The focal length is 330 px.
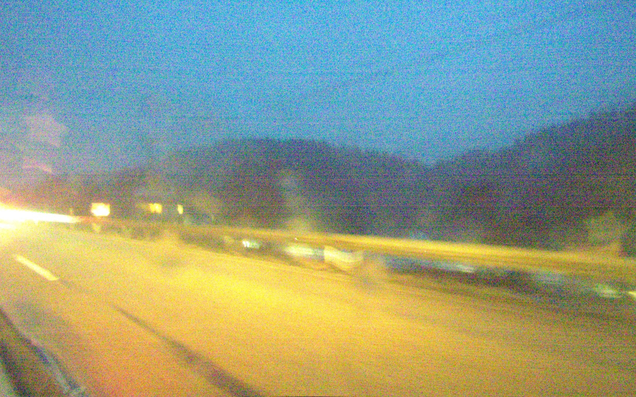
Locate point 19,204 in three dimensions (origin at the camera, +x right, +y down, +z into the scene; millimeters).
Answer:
(-67967, 1540, 76569)

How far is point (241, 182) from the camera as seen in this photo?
36.5 m

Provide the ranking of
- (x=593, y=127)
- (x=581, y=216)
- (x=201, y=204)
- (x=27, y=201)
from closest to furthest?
(x=593, y=127), (x=581, y=216), (x=201, y=204), (x=27, y=201)

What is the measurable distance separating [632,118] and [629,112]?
20.1 inches

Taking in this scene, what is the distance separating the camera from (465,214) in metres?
19.9

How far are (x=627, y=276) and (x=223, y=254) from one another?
97.6 ft

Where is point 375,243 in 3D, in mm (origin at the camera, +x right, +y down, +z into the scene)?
(1300, 942, 6908)

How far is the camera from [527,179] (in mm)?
22320

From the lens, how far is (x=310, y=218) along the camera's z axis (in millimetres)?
68989

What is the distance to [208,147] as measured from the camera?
307 centimetres

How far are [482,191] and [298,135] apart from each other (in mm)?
20572

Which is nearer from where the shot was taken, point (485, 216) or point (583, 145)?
point (583, 145)

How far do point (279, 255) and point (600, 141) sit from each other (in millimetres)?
23404

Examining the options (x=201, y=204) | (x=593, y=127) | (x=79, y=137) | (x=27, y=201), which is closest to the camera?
(x=79, y=137)

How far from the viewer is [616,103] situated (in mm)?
18089

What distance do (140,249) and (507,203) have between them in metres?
19.9

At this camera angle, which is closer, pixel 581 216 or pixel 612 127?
pixel 612 127

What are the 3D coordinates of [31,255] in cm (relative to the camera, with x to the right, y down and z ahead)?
(-838, 169, 982)

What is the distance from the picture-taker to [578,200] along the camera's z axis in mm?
19605

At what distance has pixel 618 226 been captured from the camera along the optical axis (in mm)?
19374

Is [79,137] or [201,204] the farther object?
[201,204]

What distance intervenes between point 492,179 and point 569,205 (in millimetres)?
4989

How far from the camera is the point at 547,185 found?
22.6 meters
